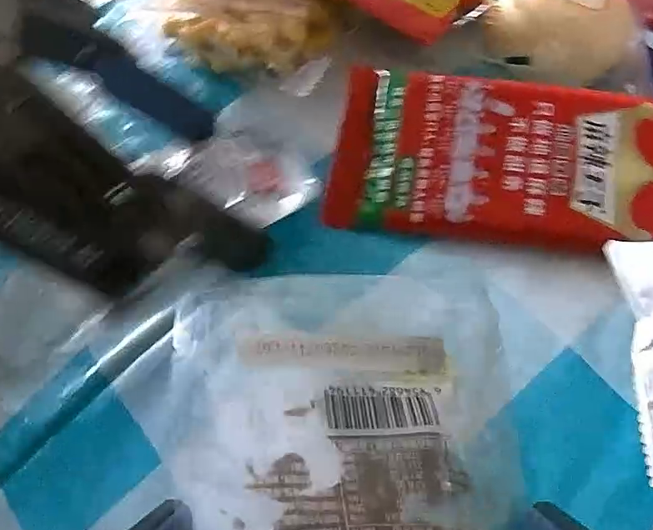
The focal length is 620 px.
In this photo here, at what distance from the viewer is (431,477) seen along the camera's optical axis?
0.14 metres

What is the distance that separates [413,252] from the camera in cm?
18.5

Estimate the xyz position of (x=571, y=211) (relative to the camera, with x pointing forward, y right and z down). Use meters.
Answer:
(0.174, 0.072, -0.018)

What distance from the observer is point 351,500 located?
140 mm

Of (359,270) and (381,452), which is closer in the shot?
(381,452)

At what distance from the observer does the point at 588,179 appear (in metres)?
0.17

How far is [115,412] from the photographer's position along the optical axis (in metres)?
0.17

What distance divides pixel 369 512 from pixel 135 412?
77mm

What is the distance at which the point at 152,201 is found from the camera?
0.472 ft

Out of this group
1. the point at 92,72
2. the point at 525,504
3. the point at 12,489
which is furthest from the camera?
the point at 92,72

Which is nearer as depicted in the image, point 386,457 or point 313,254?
point 386,457

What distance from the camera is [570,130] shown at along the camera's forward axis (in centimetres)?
17.9

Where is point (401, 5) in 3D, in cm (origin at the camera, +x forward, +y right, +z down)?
(21.8, 2.7, -9.8)

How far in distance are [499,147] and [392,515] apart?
113 mm

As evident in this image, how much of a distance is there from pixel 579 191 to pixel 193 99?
137 millimetres

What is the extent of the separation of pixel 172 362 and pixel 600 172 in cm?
14.0

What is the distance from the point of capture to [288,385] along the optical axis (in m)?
0.16

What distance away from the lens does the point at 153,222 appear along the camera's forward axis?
14.3 cm

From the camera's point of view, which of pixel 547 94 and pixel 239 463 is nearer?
pixel 239 463

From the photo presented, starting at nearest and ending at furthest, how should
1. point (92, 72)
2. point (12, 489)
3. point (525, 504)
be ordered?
point (525, 504)
point (12, 489)
point (92, 72)

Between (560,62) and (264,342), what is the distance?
147mm

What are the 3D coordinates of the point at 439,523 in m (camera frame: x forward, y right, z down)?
(0.134, 0.026, 0.060)

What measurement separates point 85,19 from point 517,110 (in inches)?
5.77
